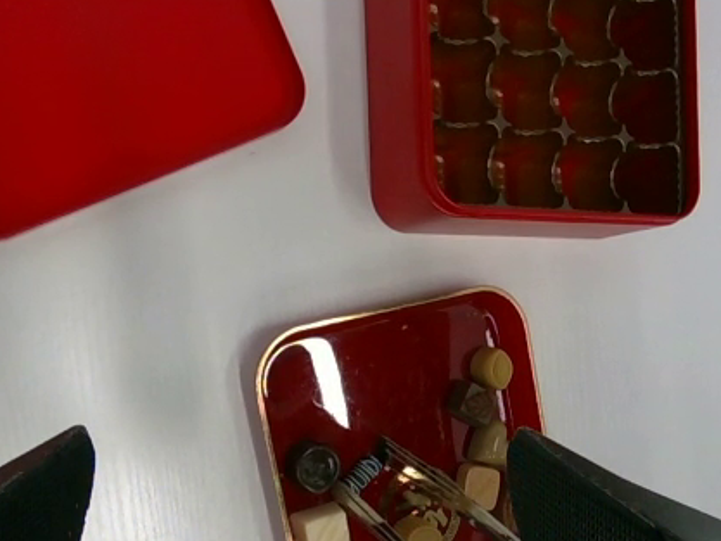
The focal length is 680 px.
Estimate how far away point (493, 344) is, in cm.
39.9
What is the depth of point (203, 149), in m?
0.34
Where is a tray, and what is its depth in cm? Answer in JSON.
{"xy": [365, 379], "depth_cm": 37.1}
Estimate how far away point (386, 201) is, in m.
0.36
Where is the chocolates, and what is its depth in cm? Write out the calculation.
Location: (322, 533)
Edges: (295, 540), (349, 527)
Size in pixels = √((349 − 295)² + (540 − 527)²) = 56 px
True size ≈ 2.9 cm
Depth = focal length × true size / size in pixels = 680 × 2.9 / 56 = 35.2 cm
